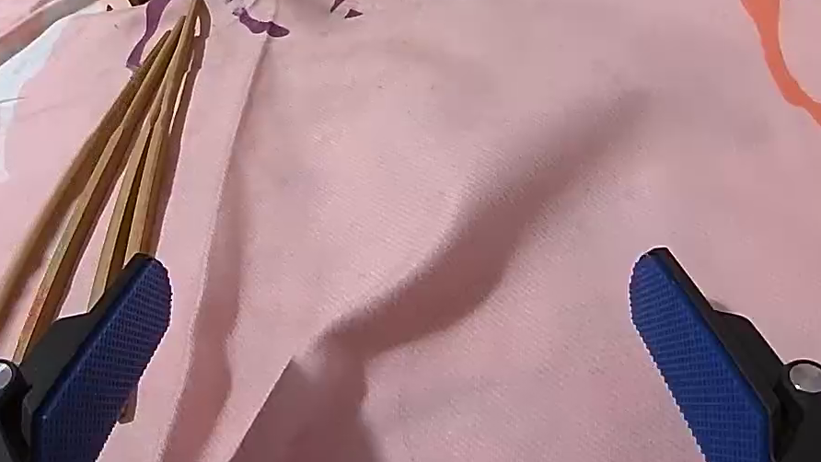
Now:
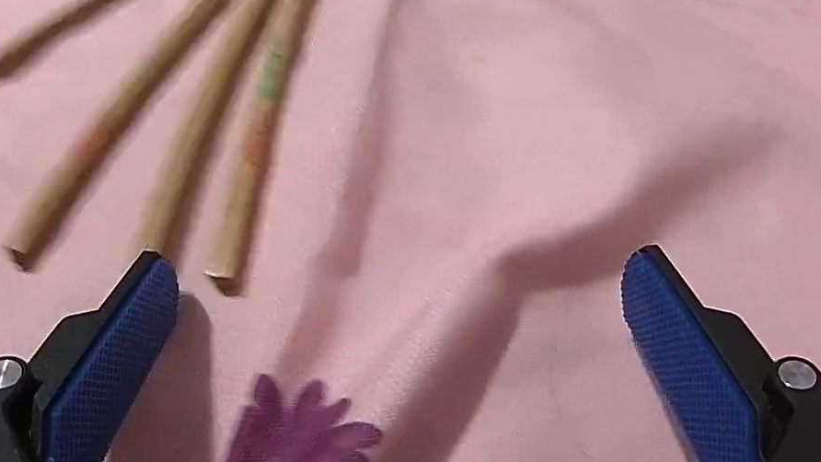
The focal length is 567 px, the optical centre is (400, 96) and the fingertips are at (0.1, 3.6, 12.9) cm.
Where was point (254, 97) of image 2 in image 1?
[135, 241]
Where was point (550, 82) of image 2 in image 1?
[392, 138]
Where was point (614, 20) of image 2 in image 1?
[461, 45]
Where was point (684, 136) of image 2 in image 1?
[531, 142]
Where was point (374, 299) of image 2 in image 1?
[241, 394]
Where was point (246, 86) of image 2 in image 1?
[130, 232]
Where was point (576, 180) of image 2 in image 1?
[414, 232]
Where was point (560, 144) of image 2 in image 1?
[398, 199]
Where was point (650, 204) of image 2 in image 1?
[494, 230]
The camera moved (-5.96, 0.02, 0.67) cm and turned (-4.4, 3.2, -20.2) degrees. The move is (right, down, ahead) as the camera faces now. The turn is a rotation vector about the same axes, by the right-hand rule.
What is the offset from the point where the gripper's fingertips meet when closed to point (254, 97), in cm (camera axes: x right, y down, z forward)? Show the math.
Match in image 1: (135, 241)
Lens distortion: too large to triangulate
Depth: about 15.7 cm
Right of the camera: about -4.2 cm
Down from the camera: about 0.0 cm
Offset = (right, down, depth) - fingertips = (-4.2, 0.0, 15.7) - (0.1, 3.6, 12.9) = (-4.3, -3.6, 2.8) cm
Would closing now pinch that exact spot? no
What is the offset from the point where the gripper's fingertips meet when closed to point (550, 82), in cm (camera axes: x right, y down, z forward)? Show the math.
Match in image 1: (392, 138)
Lens distortion: small
With the camera's turn undone = (392, 138) rotated by (4.4, -3.2, 20.2) degrees = (355, 84)
Disparity in x = 355 - 550 = -195 px
Pixels from centre = 355 - 400 = -45 px
Depth = (focal length * move right - pixels from centre * move ahead) / disparity = (567 * (-5.96) - (-45) * 0.67) / (-195) = (-3379.32 - (-30.15)) / (-195) = -3349.17 / (-195) = 17.2 cm
Right of the camera: about 4.7 cm
Down from the camera: about -0.4 cm
Offset = (right, down, depth) - fingertips = (4.7, -0.4, 17.2) - (0.1, 3.6, 12.9) = (4.6, -4.0, 4.3) cm
Would closing now pinch that exact spot? no
